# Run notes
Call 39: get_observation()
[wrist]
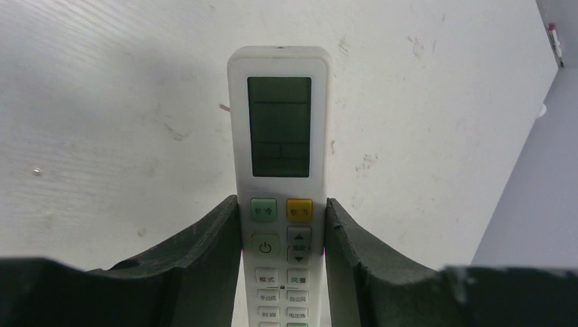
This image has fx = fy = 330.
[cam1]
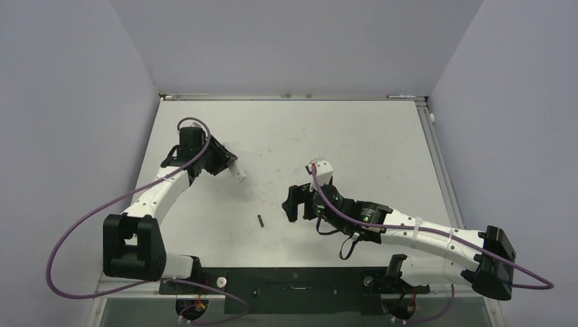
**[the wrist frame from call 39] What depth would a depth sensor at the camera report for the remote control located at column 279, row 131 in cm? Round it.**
11cm

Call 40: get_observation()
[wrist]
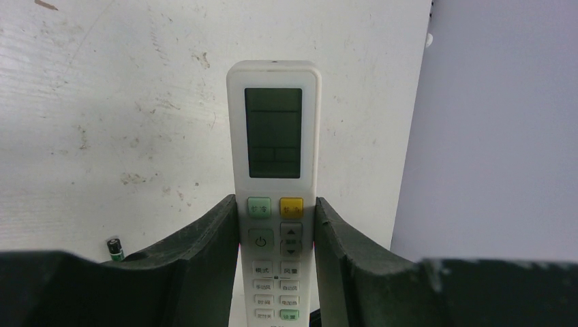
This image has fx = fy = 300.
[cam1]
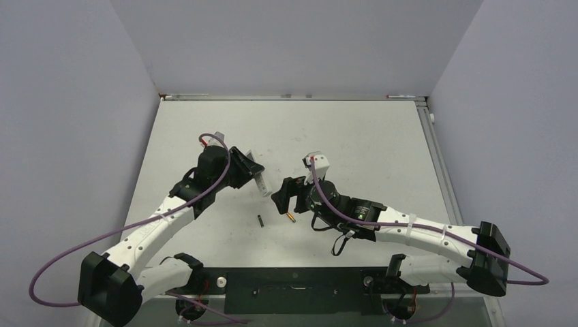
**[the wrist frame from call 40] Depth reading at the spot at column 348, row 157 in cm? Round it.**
53cm

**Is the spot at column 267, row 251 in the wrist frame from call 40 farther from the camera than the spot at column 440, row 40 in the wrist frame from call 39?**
No

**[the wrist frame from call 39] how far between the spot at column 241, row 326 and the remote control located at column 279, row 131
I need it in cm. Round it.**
29cm

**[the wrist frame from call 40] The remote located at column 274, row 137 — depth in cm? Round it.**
11cm

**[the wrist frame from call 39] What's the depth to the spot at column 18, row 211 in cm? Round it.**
19cm

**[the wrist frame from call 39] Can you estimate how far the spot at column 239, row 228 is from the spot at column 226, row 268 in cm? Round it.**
3cm

